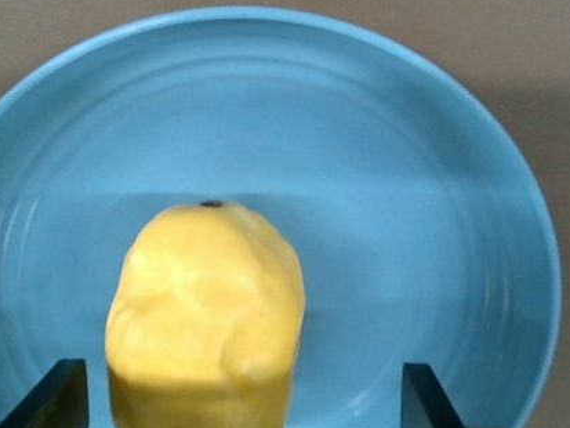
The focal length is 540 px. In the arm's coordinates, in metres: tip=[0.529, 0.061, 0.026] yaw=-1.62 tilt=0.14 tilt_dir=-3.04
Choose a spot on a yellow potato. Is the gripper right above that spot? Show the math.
Yellow potato: pixel (206, 337)
Where the gripper would land: (249, 374)
Error right in the image ≈ -0.009 m
Error up in the image ≈ 0.031 m
Image right, in the arm's axes = (cos(yaw), sin(yaw)) = (cos(-1.62), sin(-1.62)) = (-0.049, -0.999)
Image up, in the arm's axes = (-sin(yaw), cos(yaw)) = (0.999, -0.049)
Move = error right · image right + error up · image up = -0.009 · (-0.049, -0.999) + 0.031 · (0.999, -0.049) = (0.031, 0.007) m
Target = tip + move = (0.529, 0.061) + (0.031, 0.007) = (0.560, 0.068) m
Length of the move = √(0.031² + 0.007²) = 0.032 m
Lined up (within 0.02 m)? 0.032 ≥ 0.02, so no
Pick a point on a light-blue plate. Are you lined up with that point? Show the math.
Light-blue plate: pixel (420, 178)
Where the gripper would land: (249, 374)
Error right in the image ≈ 0.055 m
Error up in the image ≈ 0.056 m
Image right, in the arm's axes = (cos(yaw), sin(yaw)) = (cos(-1.62), sin(-1.62)) = (-0.049, -0.999)
Image up, in the arm's axes = (-sin(yaw), cos(yaw)) = (0.999, -0.049)
Move = error right · image right + error up · image up = 0.055 · (-0.049, -0.999) + 0.056 · (0.999, -0.049) = (0.053, -0.058) m
Target = tip + move = (0.529, 0.061) + (0.053, -0.058) = (0.582, 0.003) m
Length of the move = √(0.053² + (-0.058)²) = 0.079 m
Lined up (within 0.02 m)? 0.079 ≥ 0.02, so no
